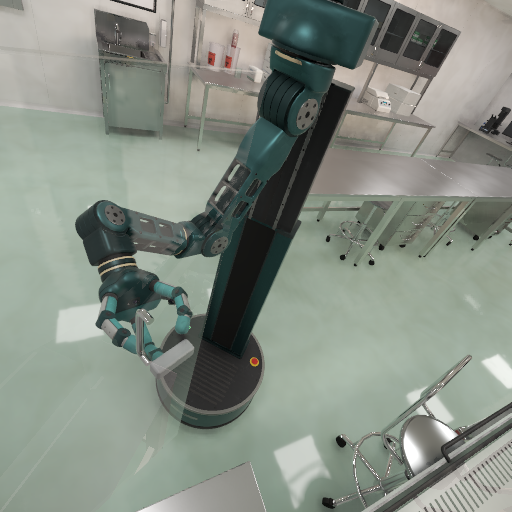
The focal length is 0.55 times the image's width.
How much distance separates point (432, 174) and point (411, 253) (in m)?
0.857

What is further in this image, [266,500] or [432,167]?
[432,167]

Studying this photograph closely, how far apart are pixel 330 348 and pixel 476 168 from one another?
122.20 inches

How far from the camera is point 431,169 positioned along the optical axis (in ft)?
9.602

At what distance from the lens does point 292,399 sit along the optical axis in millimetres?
1644

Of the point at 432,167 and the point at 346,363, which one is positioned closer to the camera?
the point at 346,363

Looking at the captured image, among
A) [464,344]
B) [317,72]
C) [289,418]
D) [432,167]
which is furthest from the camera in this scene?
[432,167]

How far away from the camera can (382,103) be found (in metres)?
4.477

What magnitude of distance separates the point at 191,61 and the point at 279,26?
3825mm

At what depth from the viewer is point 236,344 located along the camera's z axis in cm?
142.8

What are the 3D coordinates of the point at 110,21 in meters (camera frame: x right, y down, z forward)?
(-1.561, -2.516, 3.109)

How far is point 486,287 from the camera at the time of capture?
3085mm

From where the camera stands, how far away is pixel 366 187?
6.958 ft

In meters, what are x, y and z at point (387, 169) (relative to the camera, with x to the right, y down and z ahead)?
(1.161, -0.763, 2.557)

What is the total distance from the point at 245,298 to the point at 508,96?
7.925 m

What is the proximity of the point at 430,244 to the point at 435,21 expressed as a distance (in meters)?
3.542

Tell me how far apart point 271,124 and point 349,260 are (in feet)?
7.764

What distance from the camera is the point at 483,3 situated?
4633mm

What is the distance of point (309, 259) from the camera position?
8.655 ft

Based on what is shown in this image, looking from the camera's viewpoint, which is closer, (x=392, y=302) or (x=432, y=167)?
(x=392, y=302)

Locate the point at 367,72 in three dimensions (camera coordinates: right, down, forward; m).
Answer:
(1.803, -2.968, 4.685)

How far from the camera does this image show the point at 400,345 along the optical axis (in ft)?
7.084

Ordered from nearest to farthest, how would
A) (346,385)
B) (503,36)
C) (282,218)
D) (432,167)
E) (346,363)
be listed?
(282,218)
(346,385)
(346,363)
(432,167)
(503,36)
